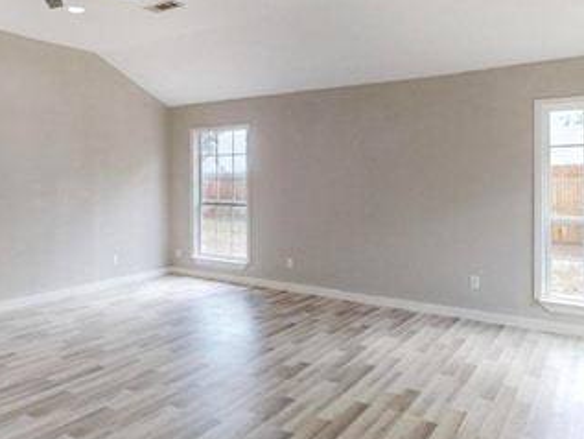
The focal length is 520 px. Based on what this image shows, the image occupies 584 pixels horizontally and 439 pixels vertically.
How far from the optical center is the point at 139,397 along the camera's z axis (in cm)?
350

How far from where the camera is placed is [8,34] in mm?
5306

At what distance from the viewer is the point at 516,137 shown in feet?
17.2

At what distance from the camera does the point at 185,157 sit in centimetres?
753

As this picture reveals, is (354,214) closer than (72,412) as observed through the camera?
No

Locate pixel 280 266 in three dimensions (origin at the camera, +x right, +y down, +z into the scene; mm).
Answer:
(-168, 584, 6877)

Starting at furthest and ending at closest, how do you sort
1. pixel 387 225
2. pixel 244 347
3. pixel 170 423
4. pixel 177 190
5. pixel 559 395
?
1. pixel 177 190
2. pixel 387 225
3. pixel 244 347
4. pixel 559 395
5. pixel 170 423

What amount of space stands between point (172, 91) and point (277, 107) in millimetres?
1531

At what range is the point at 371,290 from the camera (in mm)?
6211

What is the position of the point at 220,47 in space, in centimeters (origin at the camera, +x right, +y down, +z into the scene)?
(-79, -189, 553)

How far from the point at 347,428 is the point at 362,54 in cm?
360

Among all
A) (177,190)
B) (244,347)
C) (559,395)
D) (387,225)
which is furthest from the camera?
(177,190)

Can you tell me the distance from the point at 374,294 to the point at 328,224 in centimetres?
97

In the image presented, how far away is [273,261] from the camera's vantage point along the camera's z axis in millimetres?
6929

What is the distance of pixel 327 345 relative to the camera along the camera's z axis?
469cm

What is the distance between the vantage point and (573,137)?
5101mm

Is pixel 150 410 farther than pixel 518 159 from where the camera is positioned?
No

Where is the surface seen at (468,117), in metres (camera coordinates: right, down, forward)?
(1.78, -1.06, 5.44)

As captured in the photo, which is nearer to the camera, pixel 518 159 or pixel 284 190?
pixel 518 159

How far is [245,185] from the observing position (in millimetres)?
7106

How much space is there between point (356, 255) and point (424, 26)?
2.71 m

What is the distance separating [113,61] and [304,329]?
13.4 feet

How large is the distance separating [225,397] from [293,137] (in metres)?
3.80
